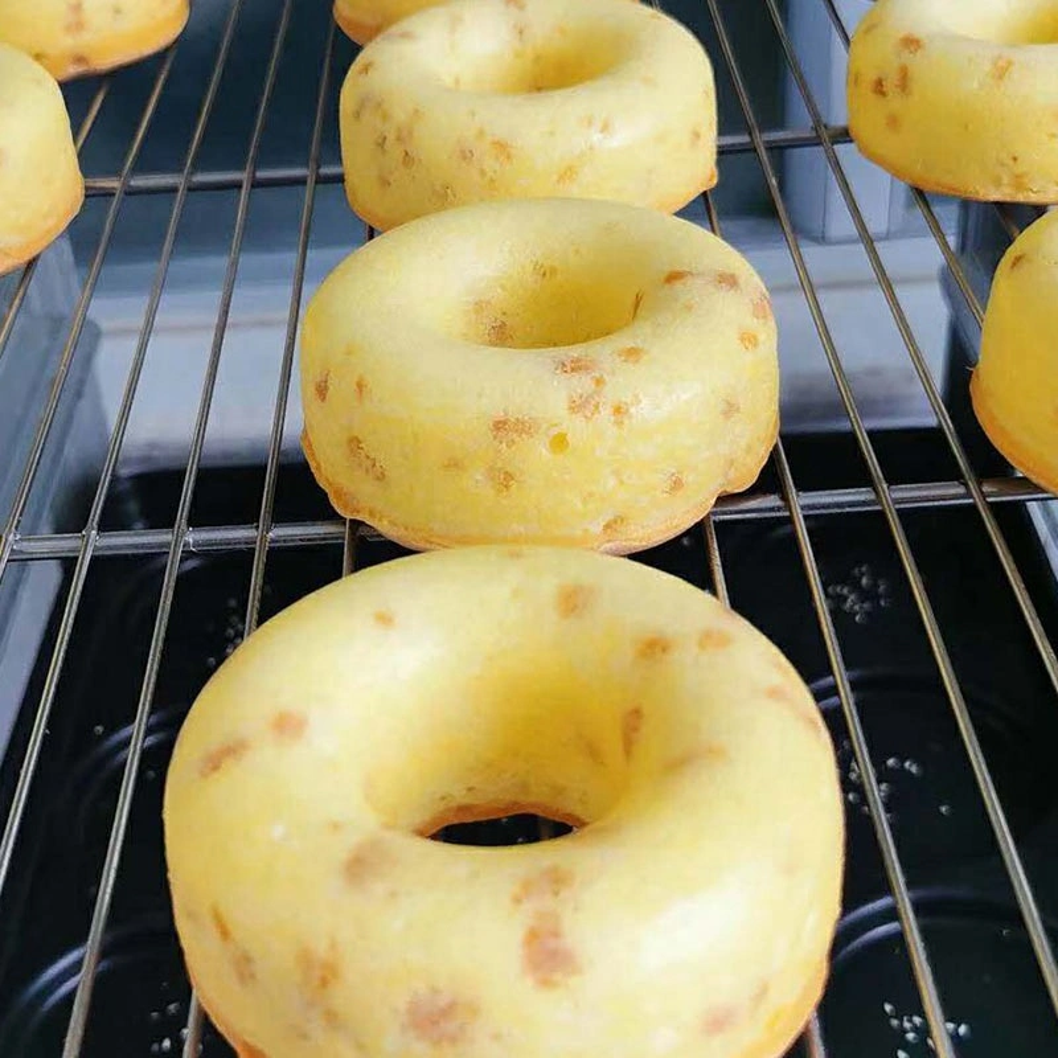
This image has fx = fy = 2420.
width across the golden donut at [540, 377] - 7.4 centimeters
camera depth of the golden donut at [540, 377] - 36.6 centimeters
